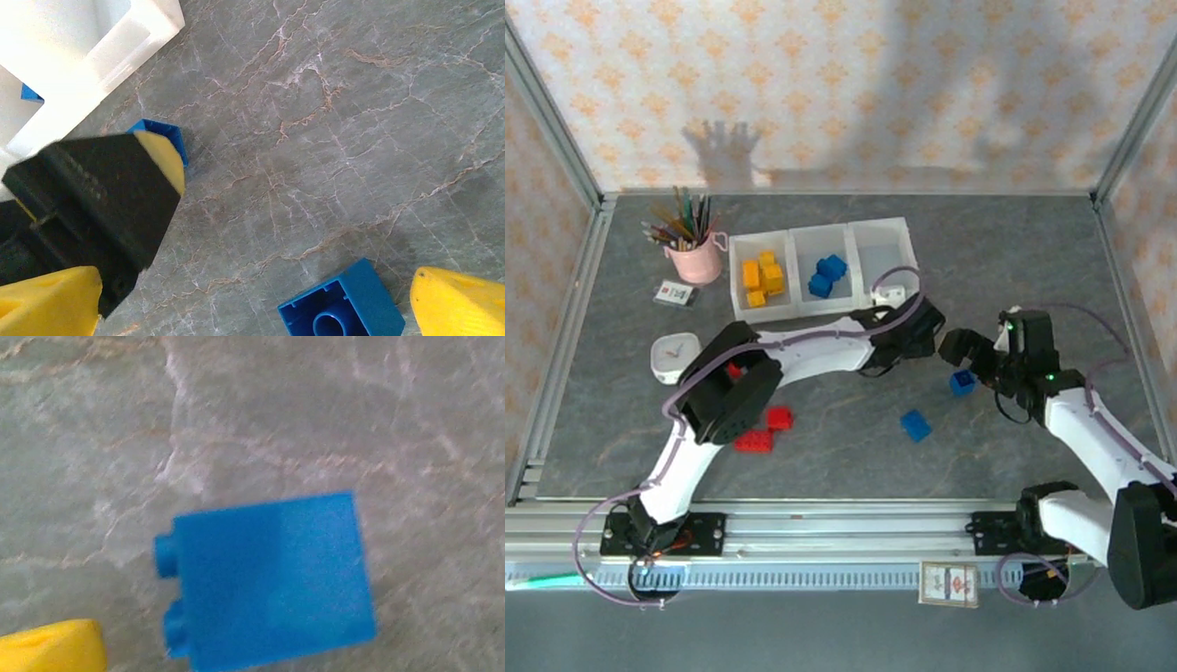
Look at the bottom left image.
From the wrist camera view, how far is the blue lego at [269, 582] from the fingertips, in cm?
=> 1.5 centimeters
